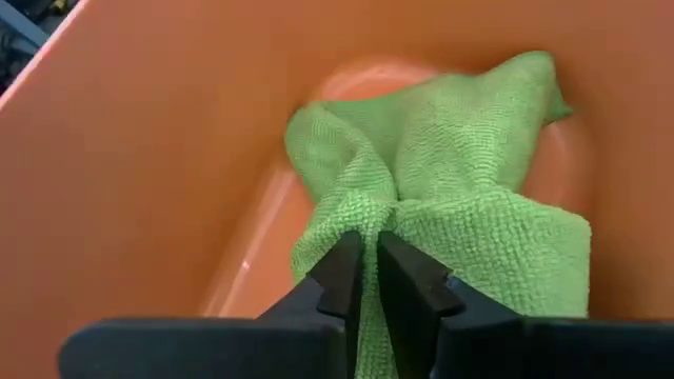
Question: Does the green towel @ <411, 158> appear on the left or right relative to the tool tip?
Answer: right

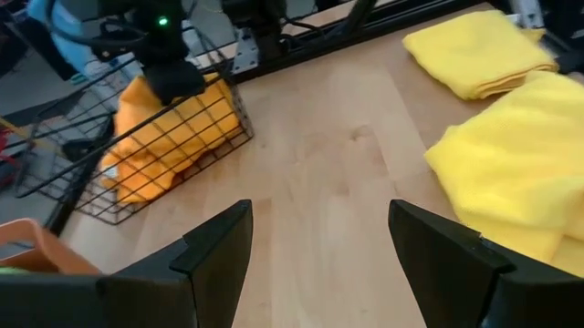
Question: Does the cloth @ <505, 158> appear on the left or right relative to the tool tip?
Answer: right

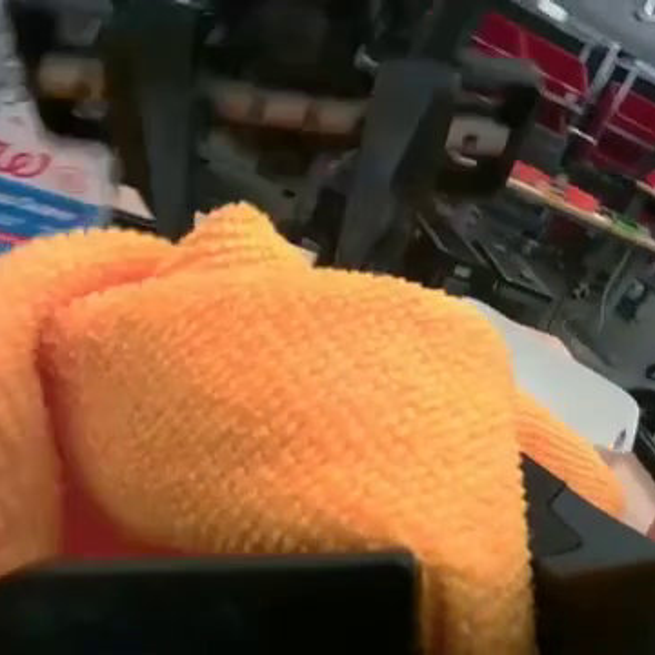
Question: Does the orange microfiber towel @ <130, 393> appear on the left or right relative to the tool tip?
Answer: left

